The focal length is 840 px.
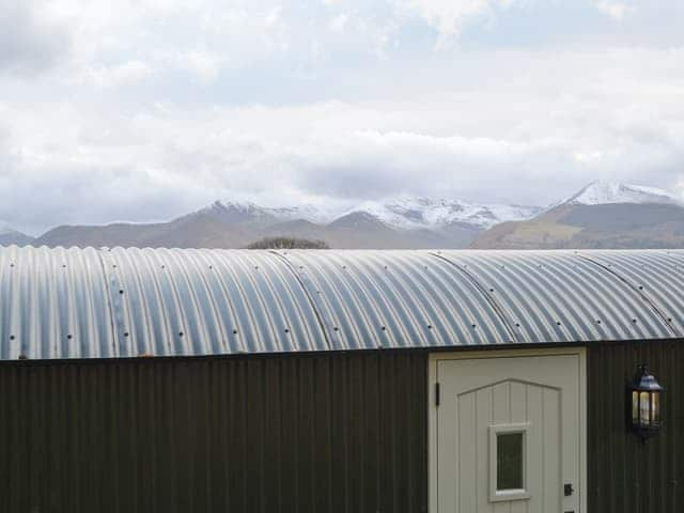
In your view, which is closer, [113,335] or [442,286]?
[113,335]

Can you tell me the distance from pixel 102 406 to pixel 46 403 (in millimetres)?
497

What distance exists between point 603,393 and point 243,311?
4.17 m

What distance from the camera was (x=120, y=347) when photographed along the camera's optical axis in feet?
26.0

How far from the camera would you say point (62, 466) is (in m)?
7.81

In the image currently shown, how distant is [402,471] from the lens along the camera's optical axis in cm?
884

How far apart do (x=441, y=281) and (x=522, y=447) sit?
2147 mm

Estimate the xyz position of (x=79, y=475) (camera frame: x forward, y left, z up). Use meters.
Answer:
(7.85, 2.46, -2.05)

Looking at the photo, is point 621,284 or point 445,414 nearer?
point 445,414

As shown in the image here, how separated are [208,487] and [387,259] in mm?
4018

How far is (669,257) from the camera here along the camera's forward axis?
12.2 metres

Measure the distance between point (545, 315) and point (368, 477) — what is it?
2744 mm

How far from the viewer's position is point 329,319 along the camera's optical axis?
29.3 ft

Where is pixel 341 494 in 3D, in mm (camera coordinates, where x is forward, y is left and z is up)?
(8625, 5, -2445)

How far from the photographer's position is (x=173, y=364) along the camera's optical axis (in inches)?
318

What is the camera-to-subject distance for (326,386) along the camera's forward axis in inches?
337

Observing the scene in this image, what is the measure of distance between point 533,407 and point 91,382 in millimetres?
4701

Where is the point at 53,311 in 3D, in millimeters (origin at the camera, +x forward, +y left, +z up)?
(8281, 2844, -543)

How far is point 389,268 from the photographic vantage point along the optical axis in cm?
1042

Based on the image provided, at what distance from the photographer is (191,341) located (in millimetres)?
8219

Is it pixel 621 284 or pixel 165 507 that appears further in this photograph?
pixel 621 284
